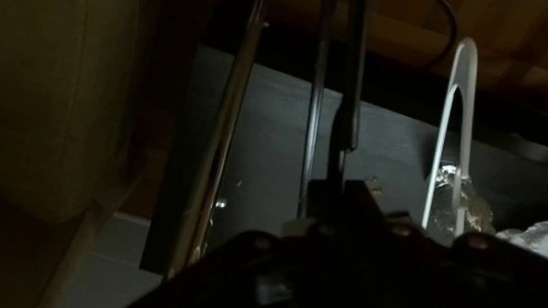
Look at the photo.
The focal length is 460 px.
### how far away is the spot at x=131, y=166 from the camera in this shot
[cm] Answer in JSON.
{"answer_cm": 124.4}

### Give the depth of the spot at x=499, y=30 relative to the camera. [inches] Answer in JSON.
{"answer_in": 40.0}

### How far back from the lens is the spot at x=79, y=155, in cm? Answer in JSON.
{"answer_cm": 75.9}

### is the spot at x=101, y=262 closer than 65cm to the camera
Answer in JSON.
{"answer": false}

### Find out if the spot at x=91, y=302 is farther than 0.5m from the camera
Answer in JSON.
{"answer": true}

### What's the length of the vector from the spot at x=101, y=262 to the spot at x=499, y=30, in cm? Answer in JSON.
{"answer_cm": 114.4}

